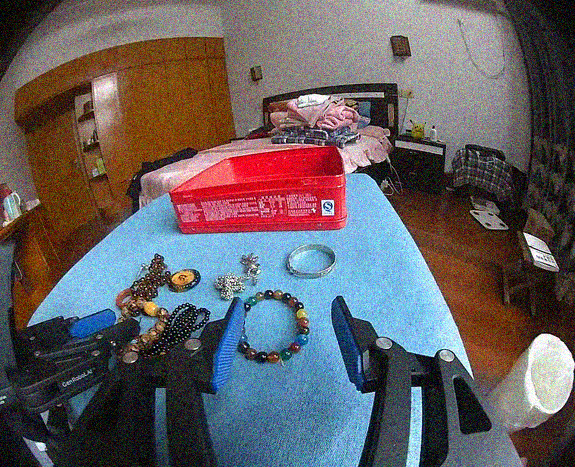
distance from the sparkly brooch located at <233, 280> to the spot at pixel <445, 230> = 139.9 cm.
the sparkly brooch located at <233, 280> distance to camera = 18.7 cm.
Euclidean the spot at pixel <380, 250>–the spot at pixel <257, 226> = 15.1 cm.
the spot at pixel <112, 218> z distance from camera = 236.9 cm.
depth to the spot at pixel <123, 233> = 35.6 cm.
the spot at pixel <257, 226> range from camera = 27.7 cm.
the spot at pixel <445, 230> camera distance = 112.5 cm.
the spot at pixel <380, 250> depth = 21.7 cm.
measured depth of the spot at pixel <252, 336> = 14.9 cm.
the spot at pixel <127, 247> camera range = 29.8 cm.
